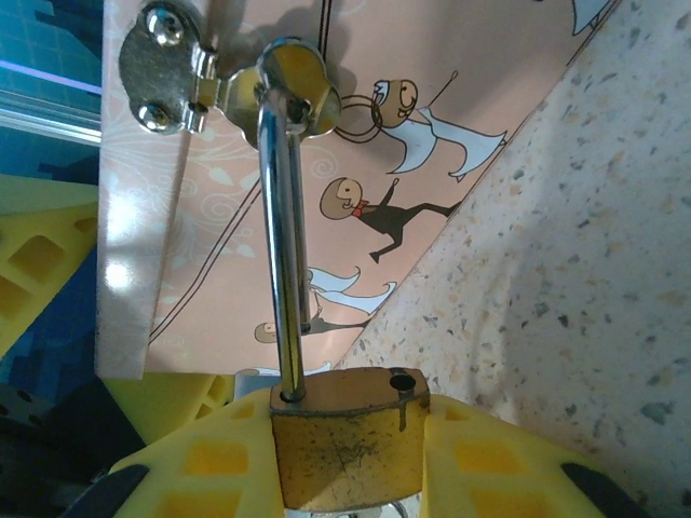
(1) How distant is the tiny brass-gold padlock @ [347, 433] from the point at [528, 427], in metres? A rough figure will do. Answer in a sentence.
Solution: The segment joining the point at [528, 427] and the tiny brass-gold padlock @ [347, 433] has a length of 0.04 m.
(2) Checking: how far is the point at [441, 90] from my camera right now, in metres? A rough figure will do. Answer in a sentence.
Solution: Seen from the camera, the point at [441, 90] lies at a depth of 0.09 m.
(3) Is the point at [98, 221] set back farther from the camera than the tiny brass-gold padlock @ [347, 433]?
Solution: Yes.
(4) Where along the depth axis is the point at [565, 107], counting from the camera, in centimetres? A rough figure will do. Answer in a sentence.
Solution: From the viewpoint of this photo, the point at [565, 107] is 9 cm away.
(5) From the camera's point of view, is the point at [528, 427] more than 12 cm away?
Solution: No.
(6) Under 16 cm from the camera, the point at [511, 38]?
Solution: Yes.
